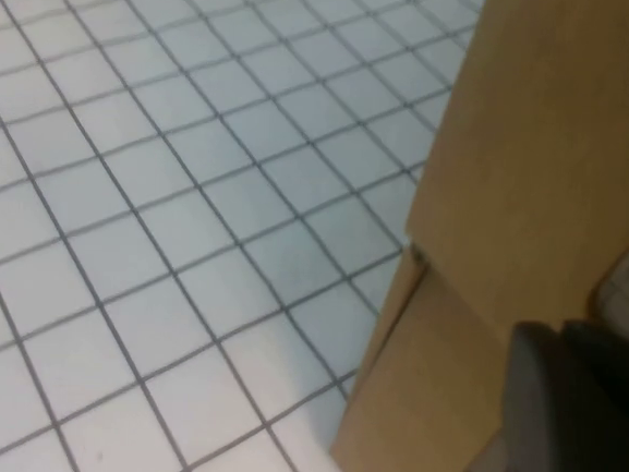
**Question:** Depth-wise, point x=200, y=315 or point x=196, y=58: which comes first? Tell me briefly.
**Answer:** Between point x=196, y=58 and point x=200, y=315, the nearer to the camera turns out to be point x=200, y=315.

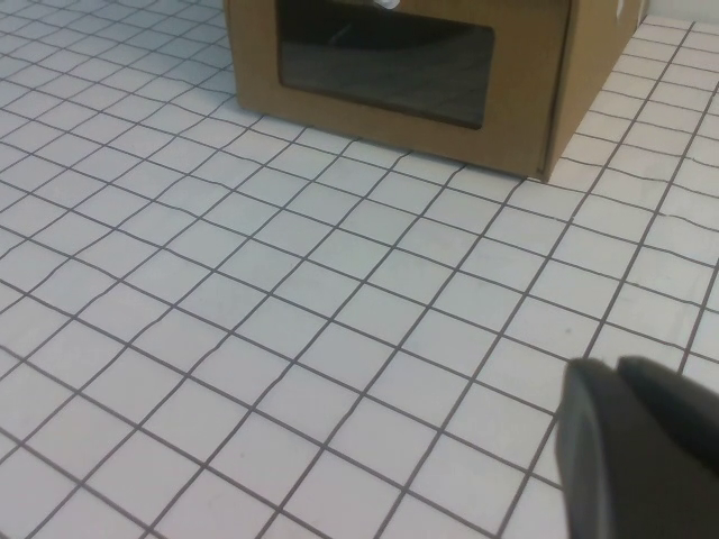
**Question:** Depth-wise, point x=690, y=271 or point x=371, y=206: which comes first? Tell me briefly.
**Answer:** Between point x=371, y=206 and point x=690, y=271, the nearer to the camera turns out to be point x=690, y=271.

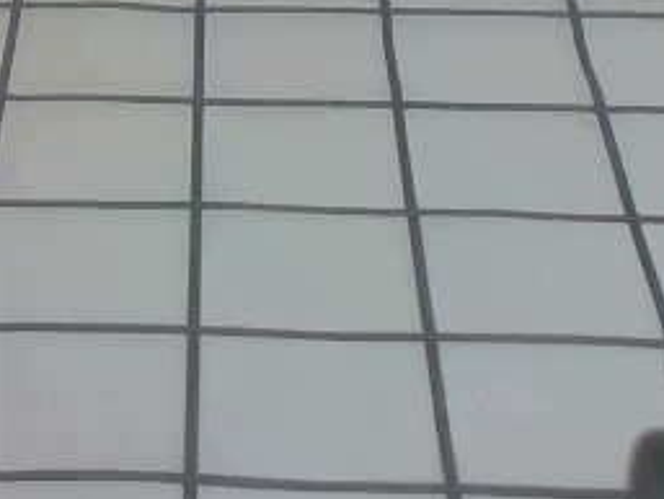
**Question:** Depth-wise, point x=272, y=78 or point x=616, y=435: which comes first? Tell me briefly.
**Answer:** Between point x=616, y=435 and point x=272, y=78, the nearer to the camera turns out to be point x=616, y=435.

